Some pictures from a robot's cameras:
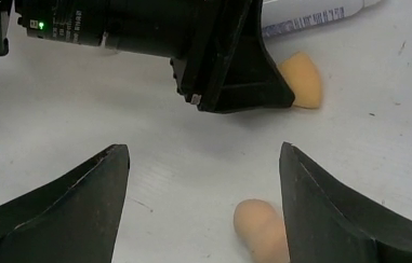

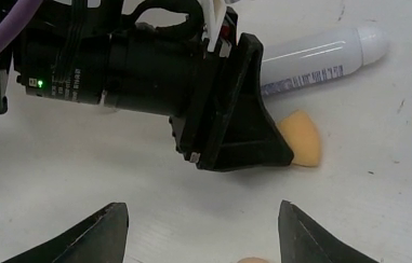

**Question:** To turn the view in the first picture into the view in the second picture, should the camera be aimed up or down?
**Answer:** up

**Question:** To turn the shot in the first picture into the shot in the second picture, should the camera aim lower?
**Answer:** no

